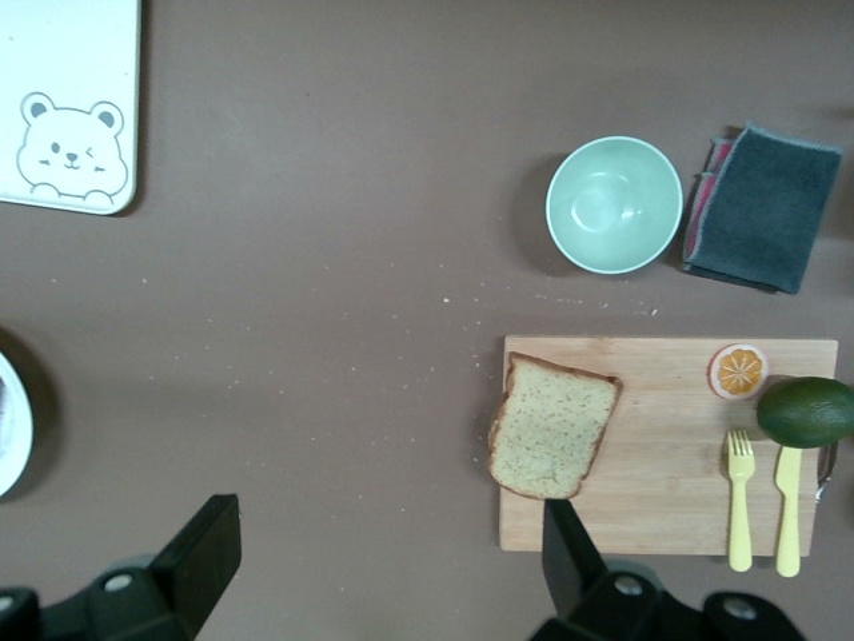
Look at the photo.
Moving the bread toward the plate at pixel (x=16, y=414): is that a move to the left or to the right in this view? left
Would a 0.068 meters gap between the fingers be wide enough for the green bowl at pixel (x=615, y=194)? No
quick one: does the green bowl at pixel (x=615, y=194) move right or left to get to the plate at pixel (x=16, y=414)? left
To land on the green bowl at pixel (x=615, y=194), should the bread move up or down on screen? up
